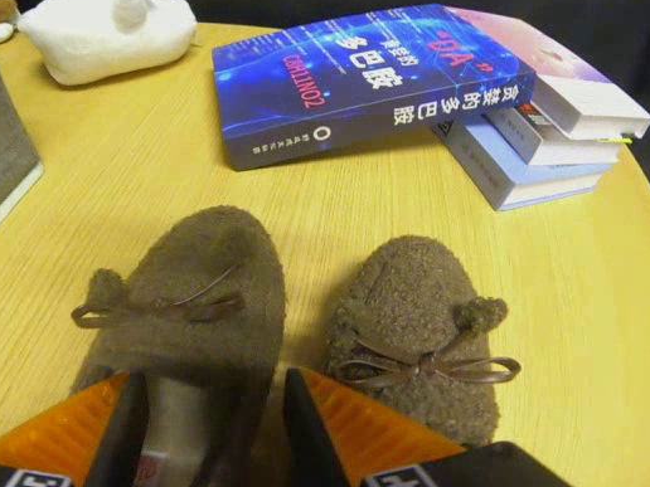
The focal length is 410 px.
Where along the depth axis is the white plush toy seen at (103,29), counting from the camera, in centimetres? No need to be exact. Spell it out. Thirty centimetres
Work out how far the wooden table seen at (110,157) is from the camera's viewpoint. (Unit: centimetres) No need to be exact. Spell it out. Thirty centimetres
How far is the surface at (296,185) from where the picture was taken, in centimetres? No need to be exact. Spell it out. Thirty-one centimetres
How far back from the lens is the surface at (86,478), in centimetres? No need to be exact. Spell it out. Seven centimetres
